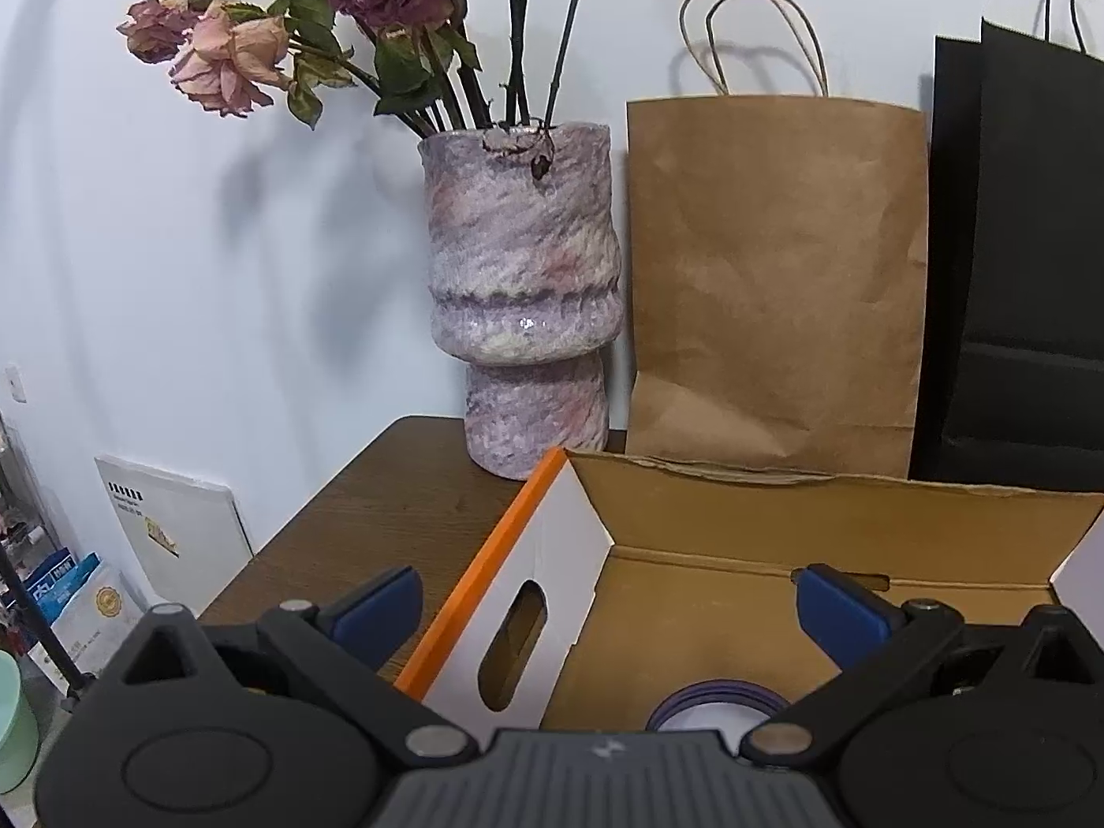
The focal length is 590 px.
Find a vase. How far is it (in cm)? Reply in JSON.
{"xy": [524, 245], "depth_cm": 33.3}
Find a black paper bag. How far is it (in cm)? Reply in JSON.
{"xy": [1089, 192], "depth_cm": 25.0}
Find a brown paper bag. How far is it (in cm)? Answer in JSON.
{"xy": [778, 216], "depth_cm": 35.3}
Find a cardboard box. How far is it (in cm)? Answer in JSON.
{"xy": [655, 568], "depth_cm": 32.8}
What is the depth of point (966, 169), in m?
0.29
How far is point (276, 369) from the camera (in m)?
0.58
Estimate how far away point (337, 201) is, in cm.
47.8
